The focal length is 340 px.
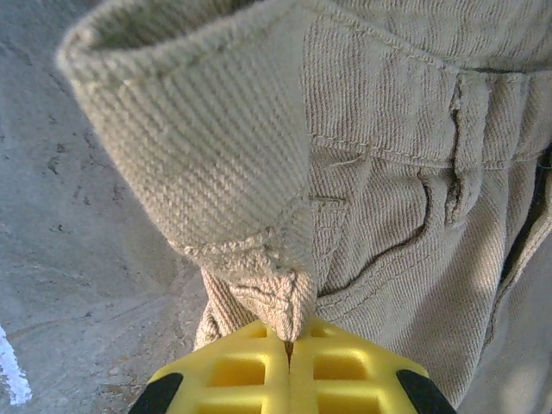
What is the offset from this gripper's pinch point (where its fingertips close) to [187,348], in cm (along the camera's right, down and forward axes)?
(-3.0, 0.9, 1.1)

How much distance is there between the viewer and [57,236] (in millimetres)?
75

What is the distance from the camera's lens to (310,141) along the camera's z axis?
93mm

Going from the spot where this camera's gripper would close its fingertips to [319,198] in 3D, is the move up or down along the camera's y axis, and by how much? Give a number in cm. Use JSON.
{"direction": "up", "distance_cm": 3.8}

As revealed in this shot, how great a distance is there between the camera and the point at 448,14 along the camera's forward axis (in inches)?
3.93

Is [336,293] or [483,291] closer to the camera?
[336,293]

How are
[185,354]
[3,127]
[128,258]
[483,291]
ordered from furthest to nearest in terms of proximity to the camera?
[483,291] → [185,354] → [128,258] → [3,127]

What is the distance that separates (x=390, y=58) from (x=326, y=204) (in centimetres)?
4.6

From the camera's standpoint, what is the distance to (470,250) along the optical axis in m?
0.138

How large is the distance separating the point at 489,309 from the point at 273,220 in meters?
0.121

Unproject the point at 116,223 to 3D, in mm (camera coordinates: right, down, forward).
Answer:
(-39, 4, 80)

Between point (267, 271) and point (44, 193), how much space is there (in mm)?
50

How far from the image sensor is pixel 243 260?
0.242 ft

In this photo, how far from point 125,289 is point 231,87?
0.061 metres

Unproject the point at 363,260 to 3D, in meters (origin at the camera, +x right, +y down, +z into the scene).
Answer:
(0.028, 0.018, 0.114)

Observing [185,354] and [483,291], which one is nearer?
[185,354]

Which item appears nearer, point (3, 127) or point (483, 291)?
point (3, 127)

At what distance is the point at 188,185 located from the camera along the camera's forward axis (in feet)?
0.201

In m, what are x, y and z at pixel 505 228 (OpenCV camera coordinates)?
(0.099, 0.009, 0.146)

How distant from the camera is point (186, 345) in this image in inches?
4.09

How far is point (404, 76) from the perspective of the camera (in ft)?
0.329

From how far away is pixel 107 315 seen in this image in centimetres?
8.8

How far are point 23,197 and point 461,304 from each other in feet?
0.514

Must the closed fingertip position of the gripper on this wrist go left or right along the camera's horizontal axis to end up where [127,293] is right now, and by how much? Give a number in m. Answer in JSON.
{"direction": "left", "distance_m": 0.041}

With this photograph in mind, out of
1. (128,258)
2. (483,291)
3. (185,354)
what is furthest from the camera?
(483,291)

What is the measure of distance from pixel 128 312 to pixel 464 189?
11.7cm

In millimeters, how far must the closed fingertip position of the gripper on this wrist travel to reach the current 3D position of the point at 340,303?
27
